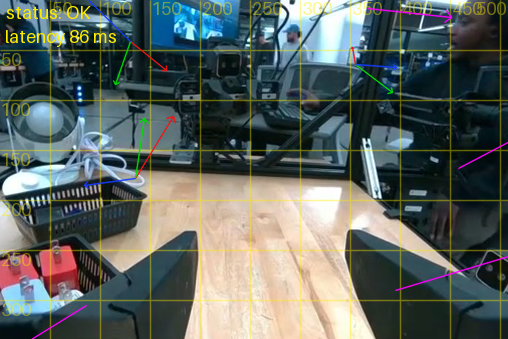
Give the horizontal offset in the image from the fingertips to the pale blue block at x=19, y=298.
0.182 m left

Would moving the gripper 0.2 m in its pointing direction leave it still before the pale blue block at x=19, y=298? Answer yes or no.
No

